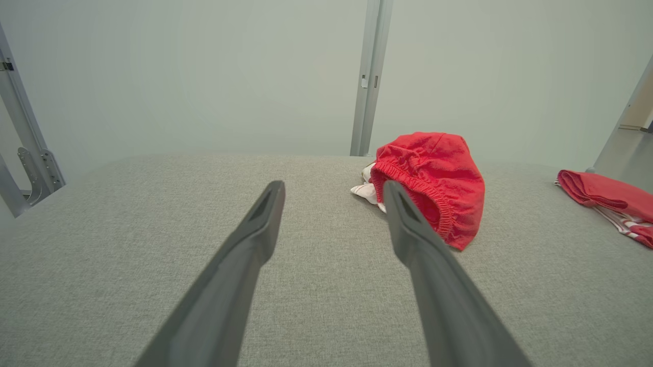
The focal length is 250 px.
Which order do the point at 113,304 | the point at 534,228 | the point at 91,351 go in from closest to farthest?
the point at 91,351
the point at 113,304
the point at 534,228

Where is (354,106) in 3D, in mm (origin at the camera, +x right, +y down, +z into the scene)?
(89, -219, 788)

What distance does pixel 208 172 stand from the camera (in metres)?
0.417

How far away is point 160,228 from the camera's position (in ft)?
0.953

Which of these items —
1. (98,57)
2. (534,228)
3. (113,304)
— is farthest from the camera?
(98,57)

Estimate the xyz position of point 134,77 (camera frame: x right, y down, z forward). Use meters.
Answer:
(-0.555, -0.282, 0.699)

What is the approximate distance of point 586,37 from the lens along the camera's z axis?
73.9 cm

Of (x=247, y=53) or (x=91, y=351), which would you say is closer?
(x=91, y=351)

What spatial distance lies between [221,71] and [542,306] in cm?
82.5

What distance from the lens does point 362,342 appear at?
202 mm

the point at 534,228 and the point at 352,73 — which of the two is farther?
the point at 352,73

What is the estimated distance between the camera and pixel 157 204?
0.330 metres

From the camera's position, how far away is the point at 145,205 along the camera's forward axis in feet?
1.076

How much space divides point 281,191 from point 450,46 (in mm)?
844

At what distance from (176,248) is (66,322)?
0.102 m

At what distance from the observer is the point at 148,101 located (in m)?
0.733

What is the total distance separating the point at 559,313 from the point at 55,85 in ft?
3.916

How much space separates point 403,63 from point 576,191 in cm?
53.6

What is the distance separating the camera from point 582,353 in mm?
204

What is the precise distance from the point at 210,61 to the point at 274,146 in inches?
11.99

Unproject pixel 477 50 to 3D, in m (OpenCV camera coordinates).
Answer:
(0.464, -0.381, 0.746)

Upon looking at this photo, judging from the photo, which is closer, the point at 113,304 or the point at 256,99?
the point at 113,304

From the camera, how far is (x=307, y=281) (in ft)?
0.800
